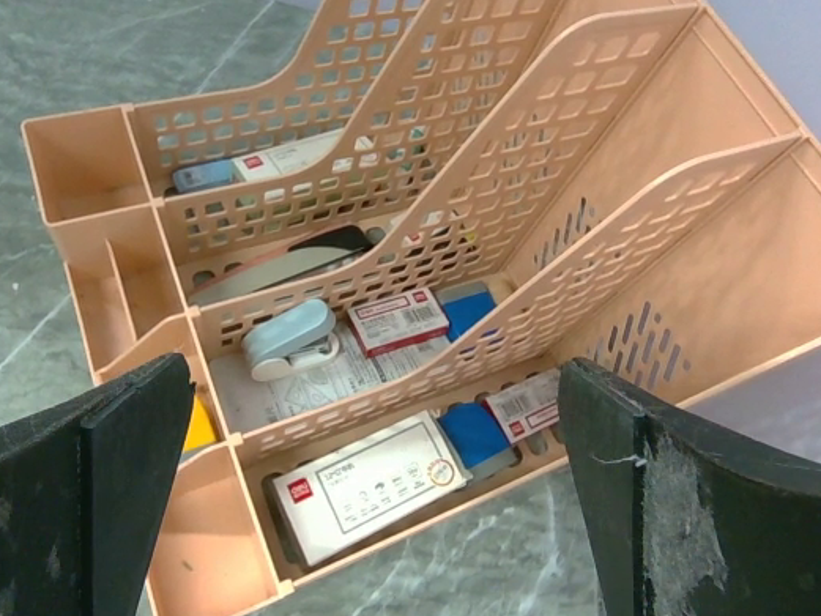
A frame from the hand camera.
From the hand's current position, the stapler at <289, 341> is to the left.
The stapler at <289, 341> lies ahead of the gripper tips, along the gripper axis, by 0.149 m.
